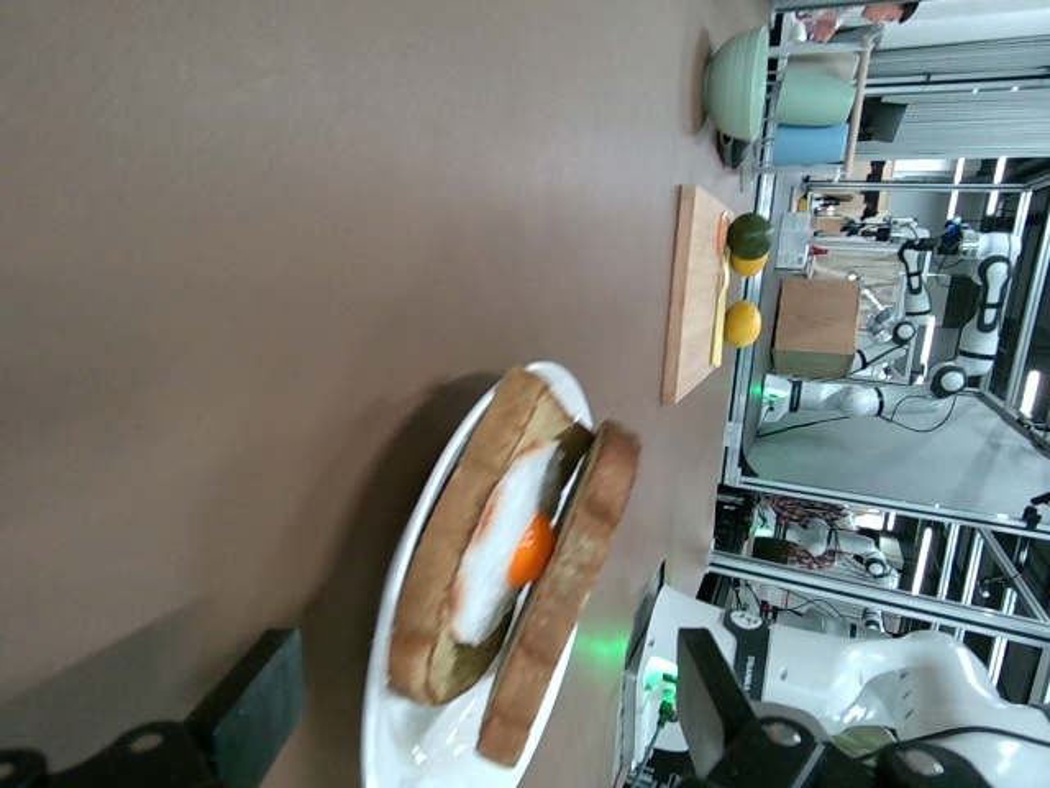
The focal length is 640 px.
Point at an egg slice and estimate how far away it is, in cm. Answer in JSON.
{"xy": [512, 542], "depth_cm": 24.6}
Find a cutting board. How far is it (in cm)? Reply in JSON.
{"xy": [691, 348], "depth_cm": 77.2}
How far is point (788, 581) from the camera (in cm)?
141.7
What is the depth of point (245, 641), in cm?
18.5
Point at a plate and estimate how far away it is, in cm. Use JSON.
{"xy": [417, 746], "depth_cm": 25.5}
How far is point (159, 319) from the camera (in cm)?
14.8
